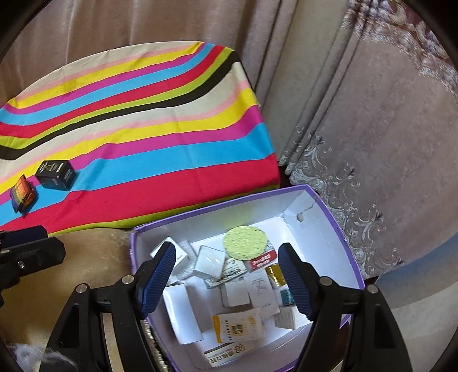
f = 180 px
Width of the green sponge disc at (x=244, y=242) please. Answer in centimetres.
7.6 cm
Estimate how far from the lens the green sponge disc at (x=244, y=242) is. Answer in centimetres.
30.1 cm
